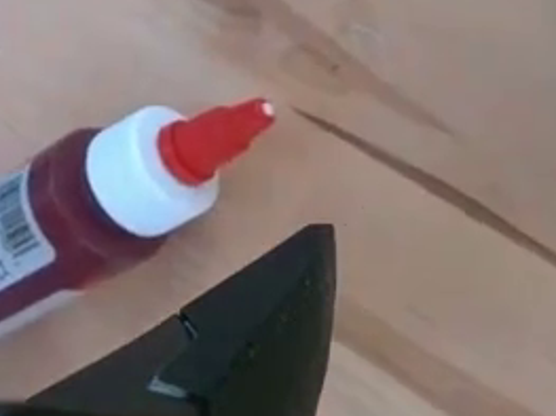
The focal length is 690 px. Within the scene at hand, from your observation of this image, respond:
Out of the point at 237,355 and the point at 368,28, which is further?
the point at 368,28

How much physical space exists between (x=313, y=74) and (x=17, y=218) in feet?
0.242

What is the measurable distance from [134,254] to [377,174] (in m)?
0.060

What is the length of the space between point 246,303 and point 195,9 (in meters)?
0.118

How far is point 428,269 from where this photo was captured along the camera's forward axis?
6.24 inches

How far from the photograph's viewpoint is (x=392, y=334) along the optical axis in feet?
0.541

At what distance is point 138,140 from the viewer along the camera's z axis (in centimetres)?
16.1

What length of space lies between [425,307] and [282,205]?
0.044m

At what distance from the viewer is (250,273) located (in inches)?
3.59

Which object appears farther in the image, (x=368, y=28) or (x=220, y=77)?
(x=220, y=77)

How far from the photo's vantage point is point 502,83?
14.5 cm

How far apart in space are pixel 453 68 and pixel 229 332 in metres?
0.098

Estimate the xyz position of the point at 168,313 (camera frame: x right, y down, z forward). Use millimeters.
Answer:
(-28, 28, 196)

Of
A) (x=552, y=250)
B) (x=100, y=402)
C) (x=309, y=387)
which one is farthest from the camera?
(x=552, y=250)

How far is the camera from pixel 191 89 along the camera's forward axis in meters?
0.184

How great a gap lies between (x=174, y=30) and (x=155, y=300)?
72 mm

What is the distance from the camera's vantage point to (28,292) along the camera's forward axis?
7.02 inches

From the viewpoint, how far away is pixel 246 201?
0.591 ft

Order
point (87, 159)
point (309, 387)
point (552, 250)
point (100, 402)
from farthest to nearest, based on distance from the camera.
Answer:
point (87, 159), point (552, 250), point (309, 387), point (100, 402)

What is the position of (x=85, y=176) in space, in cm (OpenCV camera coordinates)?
(-4.1, -0.7, 16.4)

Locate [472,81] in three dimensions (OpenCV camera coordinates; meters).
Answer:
(0.043, -0.028, 0.148)

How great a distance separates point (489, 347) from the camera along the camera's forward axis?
6.04 inches
